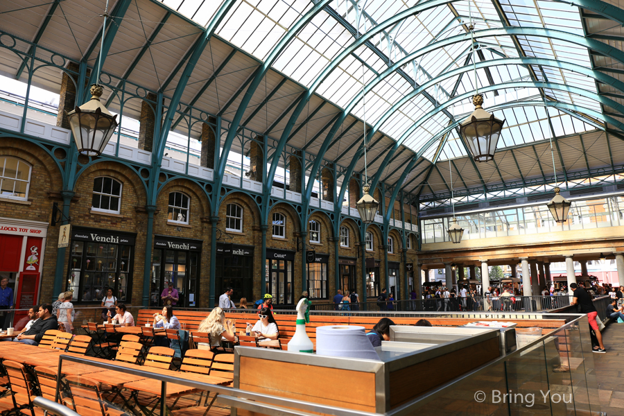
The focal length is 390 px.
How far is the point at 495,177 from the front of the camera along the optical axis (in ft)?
108

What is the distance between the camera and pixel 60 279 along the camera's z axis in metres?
12.4

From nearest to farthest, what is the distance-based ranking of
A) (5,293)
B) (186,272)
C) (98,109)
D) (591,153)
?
(98,109) → (5,293) → (186,272) → (591,153)

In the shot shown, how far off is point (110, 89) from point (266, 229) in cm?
919

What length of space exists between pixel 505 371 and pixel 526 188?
33.8m

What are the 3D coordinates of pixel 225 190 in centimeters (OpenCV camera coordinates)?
(-402, -82, 1800)

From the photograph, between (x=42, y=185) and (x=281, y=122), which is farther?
(x=281, y=122)

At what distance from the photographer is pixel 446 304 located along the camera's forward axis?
1841 centimetres

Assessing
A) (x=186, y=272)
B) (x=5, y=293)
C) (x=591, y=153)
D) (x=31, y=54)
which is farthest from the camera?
(x=591, y=153)

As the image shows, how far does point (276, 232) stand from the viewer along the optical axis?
68.3 ft

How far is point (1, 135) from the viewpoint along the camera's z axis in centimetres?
1185

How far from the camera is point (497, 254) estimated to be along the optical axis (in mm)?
32219

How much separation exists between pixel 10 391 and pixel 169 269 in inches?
442

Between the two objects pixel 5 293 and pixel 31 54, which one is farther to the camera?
pixel 31 54

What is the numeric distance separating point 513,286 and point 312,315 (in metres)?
36.5

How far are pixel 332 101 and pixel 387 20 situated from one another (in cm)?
564

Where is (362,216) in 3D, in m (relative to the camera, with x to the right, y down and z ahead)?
(1.73, 0.30, 13.34)

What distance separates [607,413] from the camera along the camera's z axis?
5.52 m

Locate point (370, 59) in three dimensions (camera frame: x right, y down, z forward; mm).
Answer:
(3126, -7936, 20641)

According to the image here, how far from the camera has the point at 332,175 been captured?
25.3m

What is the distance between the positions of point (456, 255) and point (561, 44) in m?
20.1

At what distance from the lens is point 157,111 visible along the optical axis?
52.6 feet

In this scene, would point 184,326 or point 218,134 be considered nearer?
point 184,326
